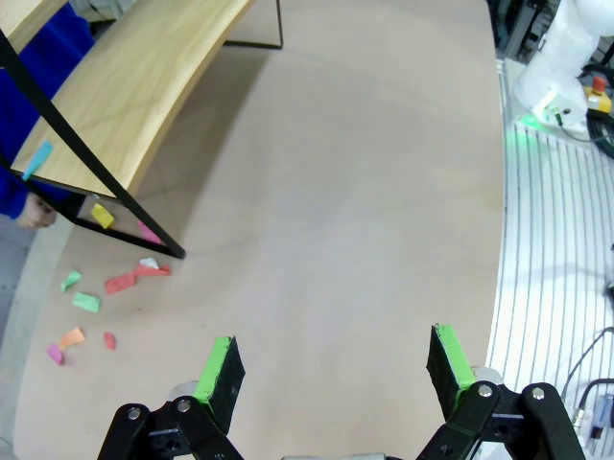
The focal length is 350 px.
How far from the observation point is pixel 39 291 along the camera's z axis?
1.282 metres

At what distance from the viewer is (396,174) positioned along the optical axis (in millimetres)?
460

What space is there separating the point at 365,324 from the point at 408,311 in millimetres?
54

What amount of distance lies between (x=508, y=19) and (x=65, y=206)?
224.0cm

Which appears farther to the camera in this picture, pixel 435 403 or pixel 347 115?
pixel 347 115

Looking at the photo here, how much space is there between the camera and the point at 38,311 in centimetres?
125.2

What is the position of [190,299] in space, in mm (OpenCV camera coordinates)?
(-144, 77, 402)

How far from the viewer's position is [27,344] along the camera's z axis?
3.934 ft

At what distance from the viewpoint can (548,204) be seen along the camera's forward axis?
60.0cm

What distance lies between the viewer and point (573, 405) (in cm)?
44.4

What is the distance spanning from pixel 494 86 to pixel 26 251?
198.2 centimetres

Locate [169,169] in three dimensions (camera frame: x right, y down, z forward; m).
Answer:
(-0.203, -0.097, 0.472)

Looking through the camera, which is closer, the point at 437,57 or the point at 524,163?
the point at 437,57

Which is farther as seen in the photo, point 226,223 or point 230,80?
point 230,80

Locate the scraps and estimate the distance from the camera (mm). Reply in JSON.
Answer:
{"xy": [97, 302], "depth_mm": 401}

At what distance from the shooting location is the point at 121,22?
1.249ft

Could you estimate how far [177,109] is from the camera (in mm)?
320

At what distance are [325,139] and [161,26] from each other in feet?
0.914
